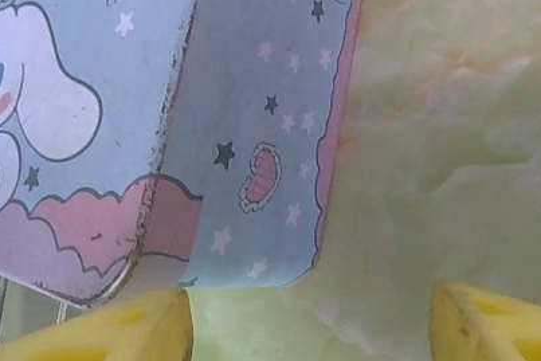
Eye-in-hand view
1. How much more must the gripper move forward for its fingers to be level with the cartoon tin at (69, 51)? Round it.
Around 5 cm
